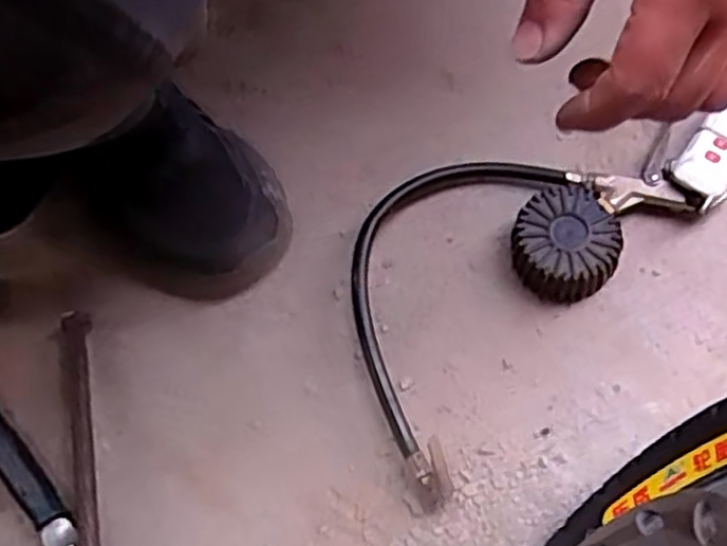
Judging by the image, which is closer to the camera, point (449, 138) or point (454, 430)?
point (454, 430)

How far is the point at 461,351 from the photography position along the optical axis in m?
0.51

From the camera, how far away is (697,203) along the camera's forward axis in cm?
48.5

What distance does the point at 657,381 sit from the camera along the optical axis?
48.0cm

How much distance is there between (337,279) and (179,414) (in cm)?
12.7

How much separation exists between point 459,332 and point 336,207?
0.13 meters

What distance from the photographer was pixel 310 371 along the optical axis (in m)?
0.52

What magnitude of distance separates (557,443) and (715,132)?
233 mm

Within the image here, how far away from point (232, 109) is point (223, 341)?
0.17m

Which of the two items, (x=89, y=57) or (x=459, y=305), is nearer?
(x=89, y=57)

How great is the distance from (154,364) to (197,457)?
0.07 meters

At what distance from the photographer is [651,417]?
47.2 cm

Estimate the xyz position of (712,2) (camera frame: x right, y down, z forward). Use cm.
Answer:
(10.5, -8.2, 21.8)

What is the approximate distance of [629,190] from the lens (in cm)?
50.4

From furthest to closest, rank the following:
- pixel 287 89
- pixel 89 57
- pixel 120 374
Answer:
1. pixel 287 89
2. pixel 120 374
3. pixel 89 57

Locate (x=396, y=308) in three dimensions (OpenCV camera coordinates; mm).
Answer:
(24, 23, 525)

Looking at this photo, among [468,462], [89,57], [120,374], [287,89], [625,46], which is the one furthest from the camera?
[287,89]

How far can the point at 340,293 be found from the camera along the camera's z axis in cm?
53.6

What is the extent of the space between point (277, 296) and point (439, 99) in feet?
0.60

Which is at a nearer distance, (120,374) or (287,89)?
(120,374)

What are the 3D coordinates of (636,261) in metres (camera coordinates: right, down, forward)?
(0.186, -0.007, 0.507)

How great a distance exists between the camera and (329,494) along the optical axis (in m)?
0.49

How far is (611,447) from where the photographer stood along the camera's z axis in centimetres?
47.1
